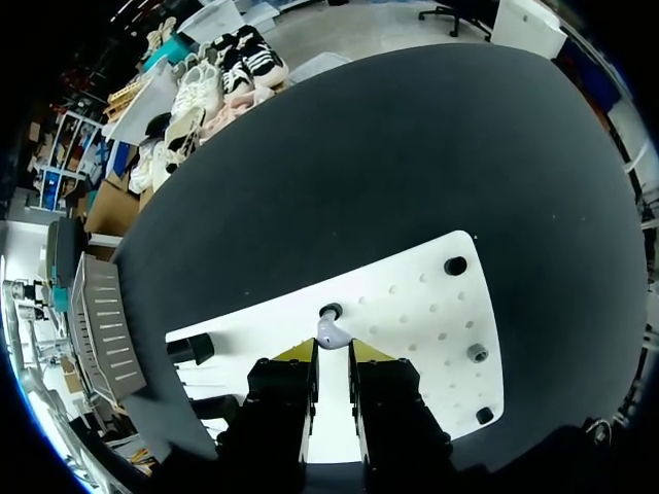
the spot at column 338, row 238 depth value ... 14.5 cm.
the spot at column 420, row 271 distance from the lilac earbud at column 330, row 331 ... 6.7 cm.
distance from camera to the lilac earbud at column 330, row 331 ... 9.3 cm.
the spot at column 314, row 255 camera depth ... 14.8 cm.
